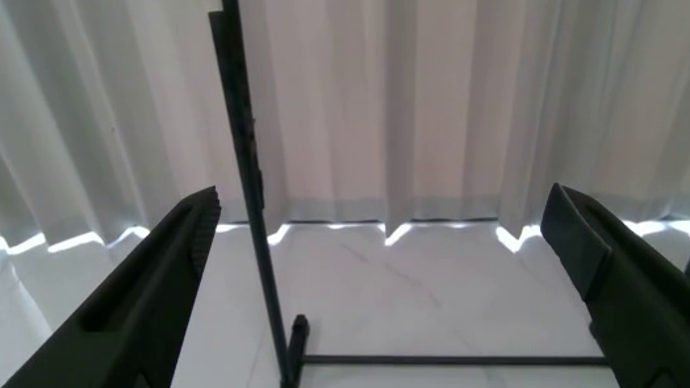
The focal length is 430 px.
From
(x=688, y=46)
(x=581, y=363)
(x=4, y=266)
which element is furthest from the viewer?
(x=4, y=266)

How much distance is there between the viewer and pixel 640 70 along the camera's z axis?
112.6cm

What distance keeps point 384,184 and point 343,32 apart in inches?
17.91

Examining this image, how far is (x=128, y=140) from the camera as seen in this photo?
50.70 inches

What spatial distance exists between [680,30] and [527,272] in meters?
0.726

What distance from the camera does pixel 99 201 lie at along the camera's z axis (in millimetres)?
1357

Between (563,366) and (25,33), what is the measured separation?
1.537 m

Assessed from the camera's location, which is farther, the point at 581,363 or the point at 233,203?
the point at 233,203

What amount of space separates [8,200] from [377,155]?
1177mm

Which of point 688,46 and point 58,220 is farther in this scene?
point 58,220

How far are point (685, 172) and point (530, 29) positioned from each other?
2.243ft

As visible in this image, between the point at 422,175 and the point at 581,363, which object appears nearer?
the point at 581,363

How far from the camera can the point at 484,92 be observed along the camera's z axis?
3.944ft

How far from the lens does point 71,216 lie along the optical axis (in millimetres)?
1386

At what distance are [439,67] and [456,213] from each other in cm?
48.0

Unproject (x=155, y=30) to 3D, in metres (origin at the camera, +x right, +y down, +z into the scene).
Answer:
(-0.510, -0.440, 1.169)

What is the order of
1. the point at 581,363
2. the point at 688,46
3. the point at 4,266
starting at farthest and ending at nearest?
1. the point at 4,266
2. the point at 688,46
3. the point at 581,363

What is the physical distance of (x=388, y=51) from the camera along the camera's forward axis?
1147mm

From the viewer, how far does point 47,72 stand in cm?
117.5

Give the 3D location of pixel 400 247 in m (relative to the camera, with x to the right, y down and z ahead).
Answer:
(0.174, 0.170, 1.325)

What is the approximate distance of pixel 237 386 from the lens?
2.993 feet

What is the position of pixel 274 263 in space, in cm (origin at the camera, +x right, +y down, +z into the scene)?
(-21.3, 21.3, 128.9)

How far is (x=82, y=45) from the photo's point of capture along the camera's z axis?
1.155 metres
